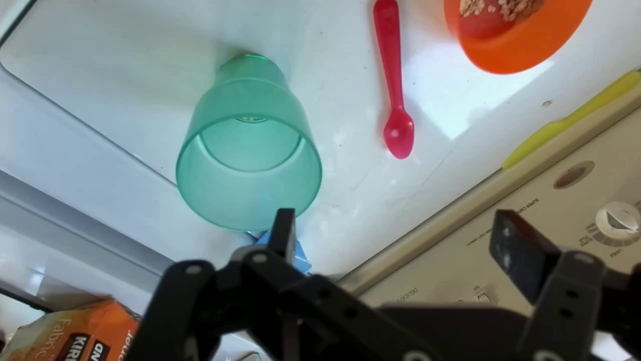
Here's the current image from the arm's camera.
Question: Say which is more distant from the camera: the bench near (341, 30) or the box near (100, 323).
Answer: That would be the box.

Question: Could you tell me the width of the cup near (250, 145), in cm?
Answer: Just about 8.6 centimeters.

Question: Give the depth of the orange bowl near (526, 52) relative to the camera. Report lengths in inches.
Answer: 12.8 inches.

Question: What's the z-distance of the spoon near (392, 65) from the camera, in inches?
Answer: That's 13.1 inches.

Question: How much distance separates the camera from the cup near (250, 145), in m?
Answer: 0.296 meters.

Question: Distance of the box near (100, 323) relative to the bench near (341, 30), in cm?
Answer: Roughly 41.5 centimeters.

